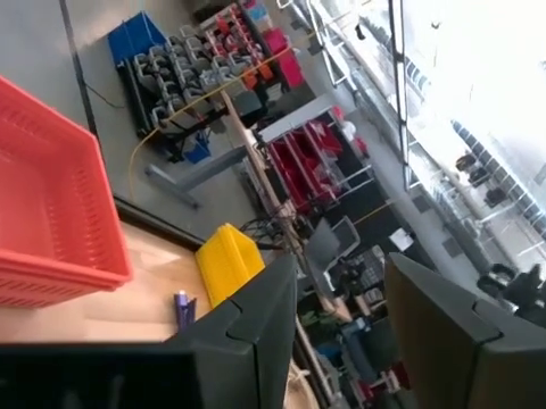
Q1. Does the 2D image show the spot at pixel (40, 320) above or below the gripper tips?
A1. below

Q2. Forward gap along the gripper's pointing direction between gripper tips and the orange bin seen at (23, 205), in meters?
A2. 0.182 meters

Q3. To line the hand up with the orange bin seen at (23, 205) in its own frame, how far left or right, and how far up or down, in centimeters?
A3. 24.4 centimeters left; 4.4 centimeters down

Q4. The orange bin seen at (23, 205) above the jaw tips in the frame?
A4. yes

